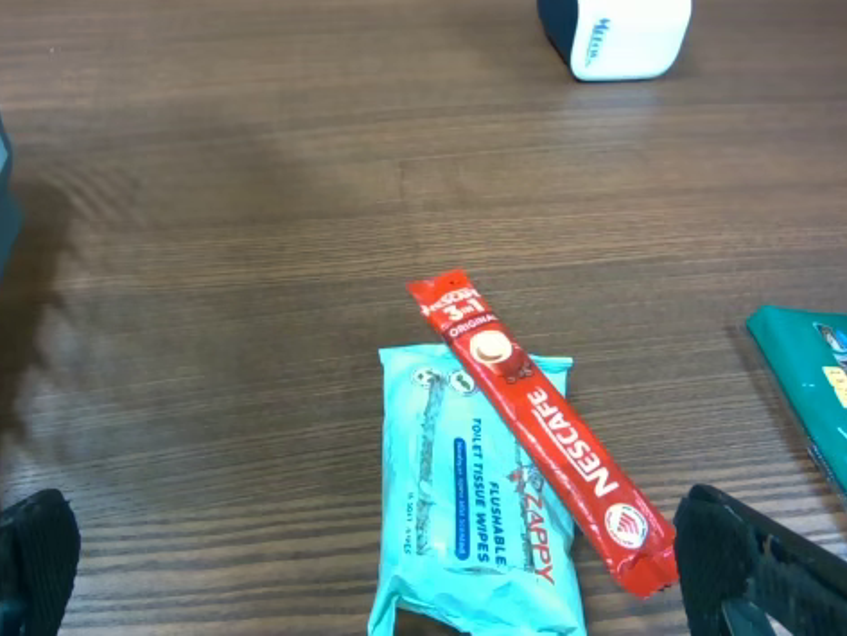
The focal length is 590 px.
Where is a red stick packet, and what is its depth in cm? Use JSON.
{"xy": [630, 534], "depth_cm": 19.8}
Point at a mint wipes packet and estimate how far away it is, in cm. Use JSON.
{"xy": [478, 572], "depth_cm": 18.8}
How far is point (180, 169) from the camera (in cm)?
36.7
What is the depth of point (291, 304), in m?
0.30
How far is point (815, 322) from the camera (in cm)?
28.6
